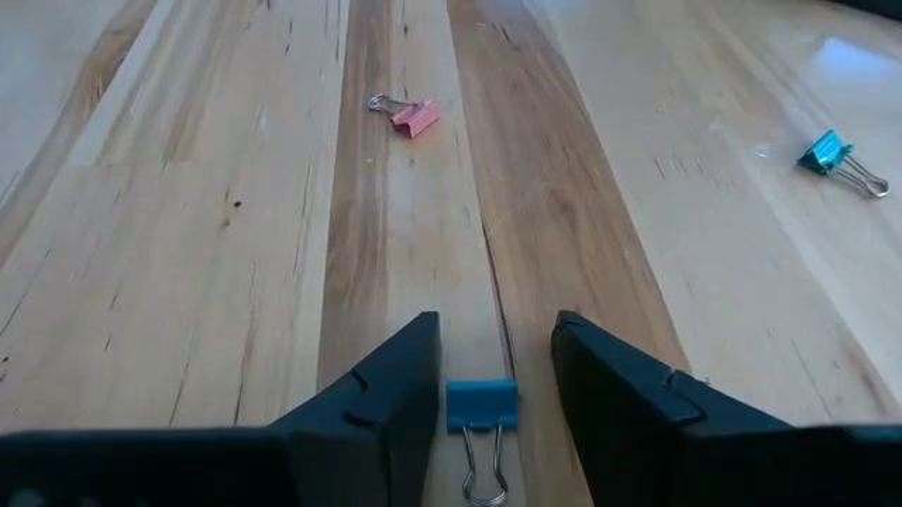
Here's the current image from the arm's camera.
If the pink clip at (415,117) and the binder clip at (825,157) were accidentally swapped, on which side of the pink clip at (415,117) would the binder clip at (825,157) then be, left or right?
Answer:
left
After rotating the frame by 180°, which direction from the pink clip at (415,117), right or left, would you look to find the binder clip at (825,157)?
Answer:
left
